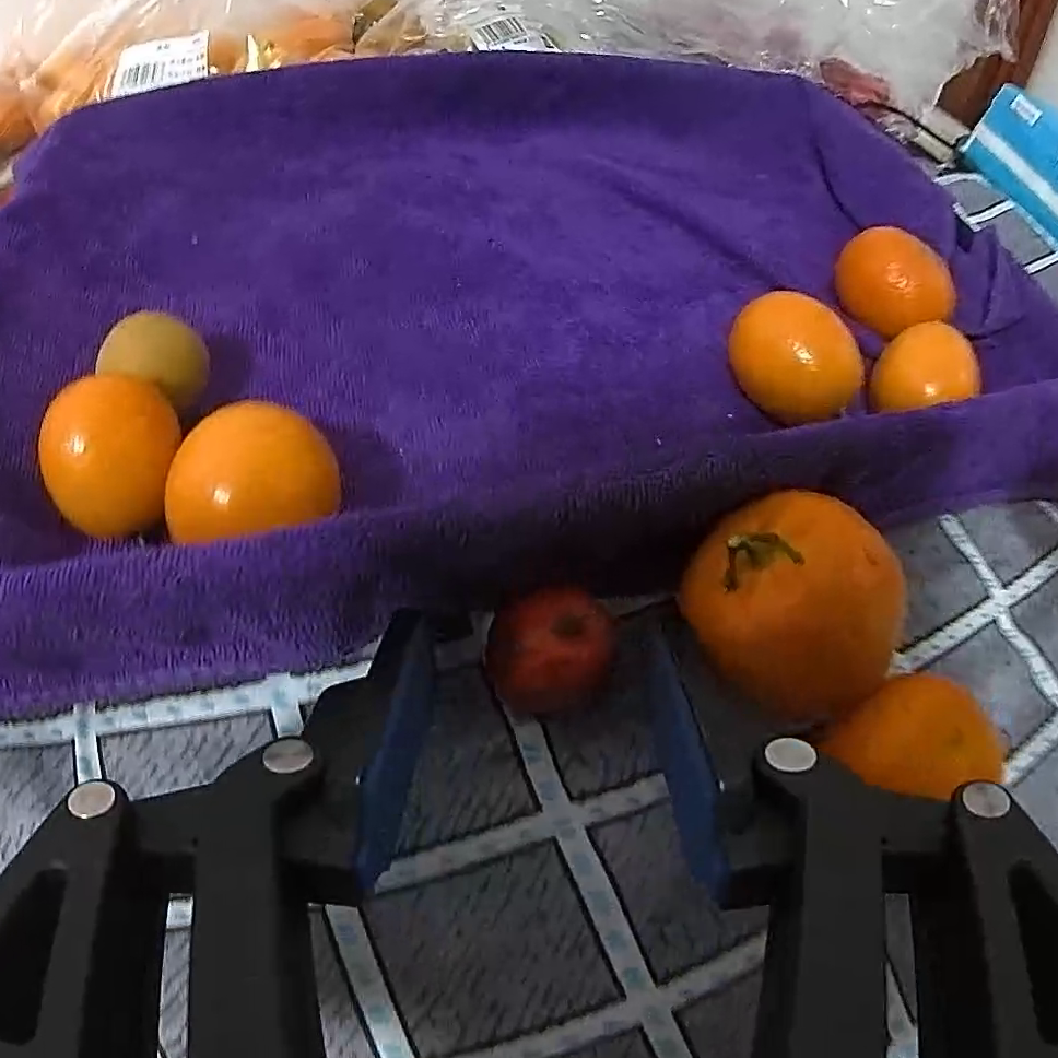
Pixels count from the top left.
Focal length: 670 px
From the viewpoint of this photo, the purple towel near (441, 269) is 19 cm away.
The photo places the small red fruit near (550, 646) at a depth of 11 cm.
